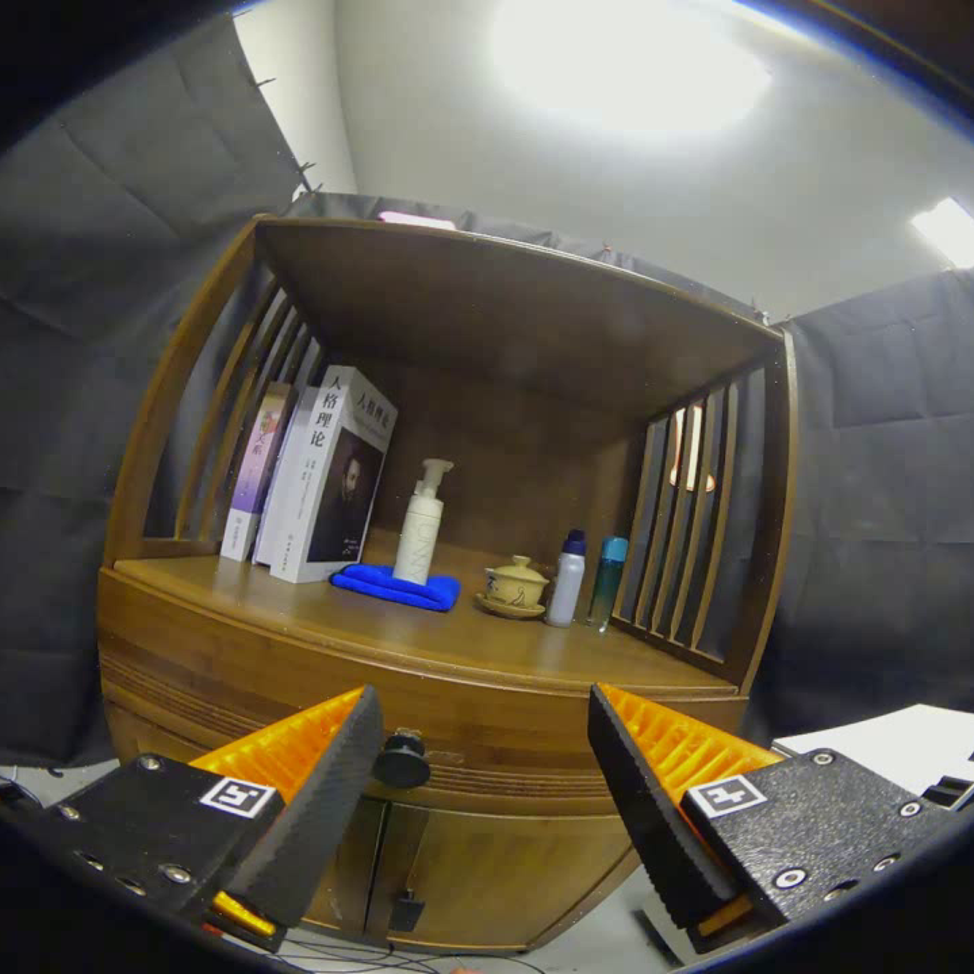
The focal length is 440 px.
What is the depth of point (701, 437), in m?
0.497
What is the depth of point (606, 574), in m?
0.574
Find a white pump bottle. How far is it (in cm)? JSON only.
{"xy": [420, 525], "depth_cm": 53.1}
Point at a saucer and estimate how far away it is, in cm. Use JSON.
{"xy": [513, 610], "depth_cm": 50.2}
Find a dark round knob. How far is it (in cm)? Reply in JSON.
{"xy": [402, 760], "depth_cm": 21.6}
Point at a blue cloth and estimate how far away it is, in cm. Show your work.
Location: (395, 586)
Edge pixels: (332, 576), (457, 596)
Size in the image = √((457 - 332)² + (596 - 576)²) = 127 px
True size ≈ 14.3 cm
Depth = focal length × true size / size in the image = 440 × 14.3 / 127 = 49.5 cm
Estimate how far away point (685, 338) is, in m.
0.416
